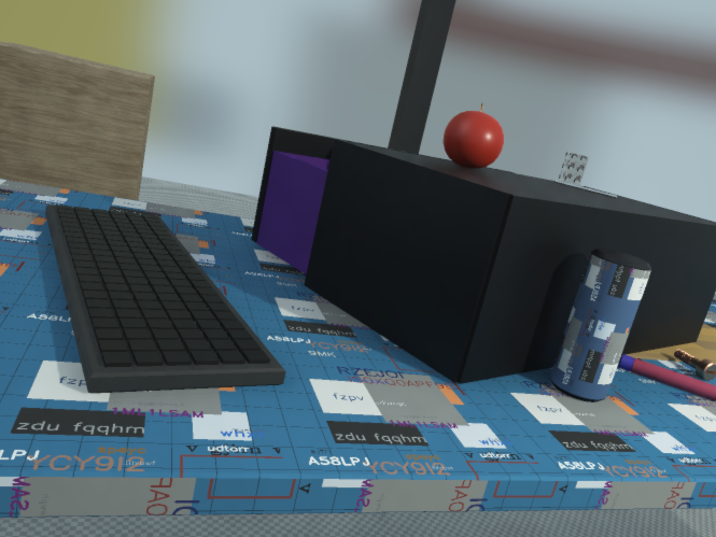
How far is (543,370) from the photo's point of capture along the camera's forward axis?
601 mm

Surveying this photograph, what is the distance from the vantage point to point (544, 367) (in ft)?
1.958

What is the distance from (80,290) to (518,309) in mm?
368

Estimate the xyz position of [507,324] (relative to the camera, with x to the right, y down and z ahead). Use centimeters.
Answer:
(13.1, 4.9, 53.1)

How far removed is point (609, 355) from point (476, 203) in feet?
0.602

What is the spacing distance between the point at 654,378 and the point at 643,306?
0.089 metres

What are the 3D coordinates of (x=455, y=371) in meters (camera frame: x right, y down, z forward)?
(0.083, 0.088, 0.516)

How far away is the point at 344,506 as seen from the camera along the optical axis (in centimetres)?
36.4

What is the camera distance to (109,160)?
198.3 cm

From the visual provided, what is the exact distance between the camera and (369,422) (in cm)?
42.6

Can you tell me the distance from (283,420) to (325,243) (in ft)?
0.935

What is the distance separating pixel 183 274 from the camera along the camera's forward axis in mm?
590

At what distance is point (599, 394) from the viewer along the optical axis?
54.3cm

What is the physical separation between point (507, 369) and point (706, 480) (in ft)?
0.583

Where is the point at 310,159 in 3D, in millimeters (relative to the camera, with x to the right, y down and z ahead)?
(-60, -140, 791)

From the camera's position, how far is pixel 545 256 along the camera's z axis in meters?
0.532

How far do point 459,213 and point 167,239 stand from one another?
349 millimetres

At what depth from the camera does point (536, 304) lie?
549 millimetres
